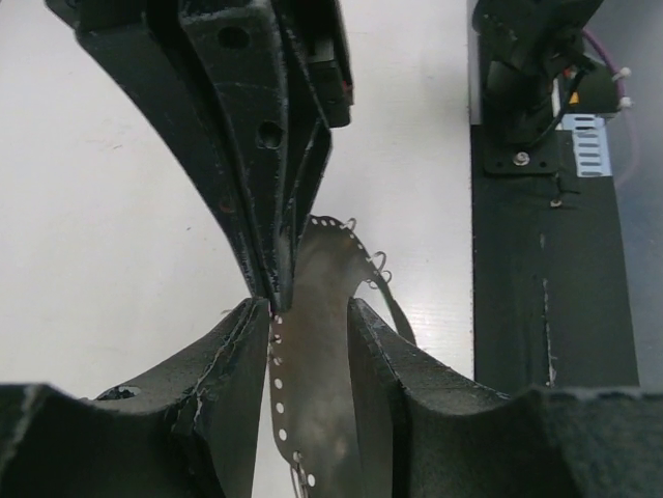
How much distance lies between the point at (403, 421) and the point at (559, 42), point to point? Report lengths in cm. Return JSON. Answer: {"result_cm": 39.4}
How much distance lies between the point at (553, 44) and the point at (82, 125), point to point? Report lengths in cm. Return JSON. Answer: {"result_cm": 54.6}
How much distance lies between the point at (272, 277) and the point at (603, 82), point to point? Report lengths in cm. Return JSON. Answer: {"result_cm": 46.7}
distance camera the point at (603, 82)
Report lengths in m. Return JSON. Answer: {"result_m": 0.479}
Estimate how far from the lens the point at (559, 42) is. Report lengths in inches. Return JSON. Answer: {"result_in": 14.2}
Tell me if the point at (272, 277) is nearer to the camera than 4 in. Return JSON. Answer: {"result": false}
